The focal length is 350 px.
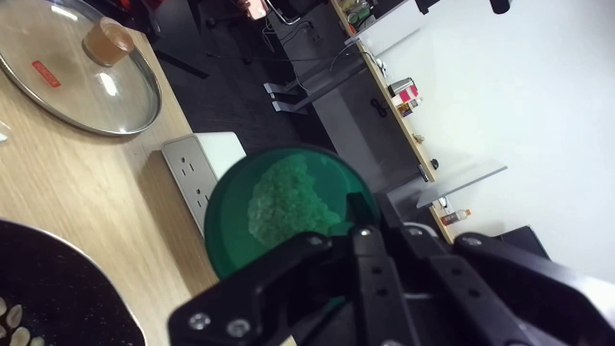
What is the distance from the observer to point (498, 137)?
10.420 ft

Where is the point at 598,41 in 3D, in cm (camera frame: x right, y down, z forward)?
(232.2, -106.1, 281.4)

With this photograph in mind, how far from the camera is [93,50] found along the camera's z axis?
1.074 ft

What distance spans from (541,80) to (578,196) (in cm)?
103.8

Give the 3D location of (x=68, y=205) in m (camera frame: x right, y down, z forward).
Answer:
(-0.188, 0.025, 0.279)

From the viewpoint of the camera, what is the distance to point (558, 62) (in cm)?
292.7

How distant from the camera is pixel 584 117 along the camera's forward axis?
2923 mm

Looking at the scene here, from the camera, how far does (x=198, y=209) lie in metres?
0.386

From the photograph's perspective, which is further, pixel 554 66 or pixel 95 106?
pixel 554 66

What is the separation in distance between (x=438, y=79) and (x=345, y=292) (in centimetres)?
353.4

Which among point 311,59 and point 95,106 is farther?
point 311,59

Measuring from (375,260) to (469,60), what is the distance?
11.647ft

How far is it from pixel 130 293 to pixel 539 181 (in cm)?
355.7

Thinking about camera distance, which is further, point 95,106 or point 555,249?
point 555,249

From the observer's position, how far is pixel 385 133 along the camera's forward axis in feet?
12.195

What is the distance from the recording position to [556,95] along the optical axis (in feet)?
9.738

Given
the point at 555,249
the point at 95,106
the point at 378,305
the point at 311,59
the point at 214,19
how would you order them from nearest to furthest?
the point at 378,305, the point at 95,106, the point at 214,19, the point at 555,249, the point at 311,59

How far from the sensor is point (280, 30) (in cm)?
384.9

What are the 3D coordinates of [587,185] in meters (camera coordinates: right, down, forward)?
(2.359, 0.089, 2.976)

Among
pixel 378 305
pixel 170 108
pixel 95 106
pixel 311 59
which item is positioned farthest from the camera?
pixel 311 59

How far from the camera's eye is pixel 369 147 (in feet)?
12.470

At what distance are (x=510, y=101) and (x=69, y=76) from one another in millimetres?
3459

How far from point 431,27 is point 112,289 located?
141.61 inches
